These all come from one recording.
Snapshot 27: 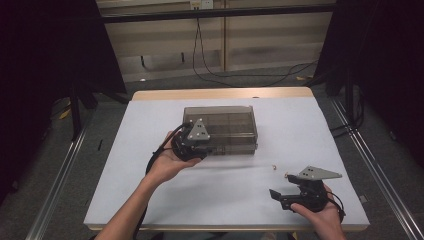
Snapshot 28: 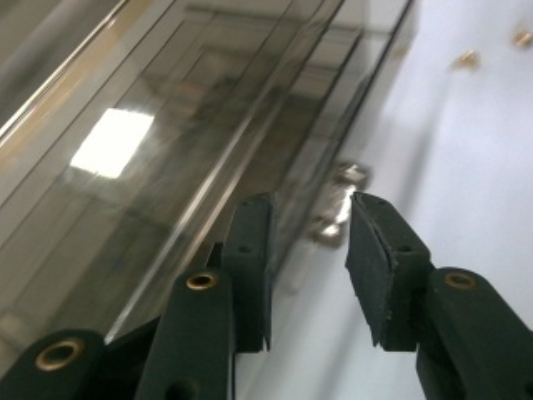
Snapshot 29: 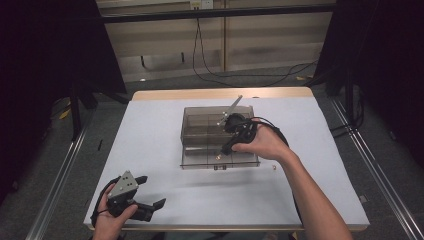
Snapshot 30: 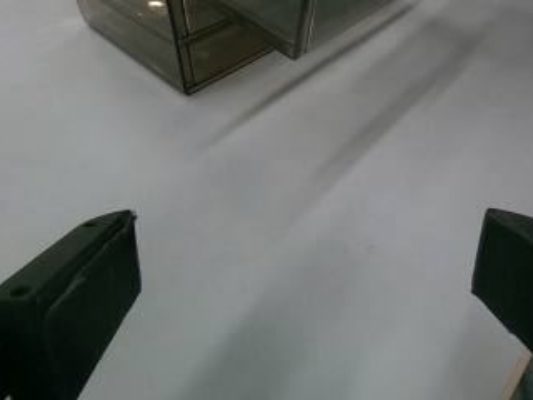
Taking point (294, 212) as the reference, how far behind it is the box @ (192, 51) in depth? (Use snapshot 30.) 1.3 in
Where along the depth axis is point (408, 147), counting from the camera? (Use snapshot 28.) 9.3 in
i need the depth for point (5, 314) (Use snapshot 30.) 2.3 in
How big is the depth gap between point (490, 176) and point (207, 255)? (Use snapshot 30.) 1.3 in
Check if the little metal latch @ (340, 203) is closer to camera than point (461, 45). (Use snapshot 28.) yes
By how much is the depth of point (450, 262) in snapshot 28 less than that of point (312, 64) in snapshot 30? 2.4 in
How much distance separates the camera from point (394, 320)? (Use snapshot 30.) 6.0 in
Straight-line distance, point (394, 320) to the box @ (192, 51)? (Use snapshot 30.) 7.2 in
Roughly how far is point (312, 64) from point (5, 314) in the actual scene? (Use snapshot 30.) 9.7 in
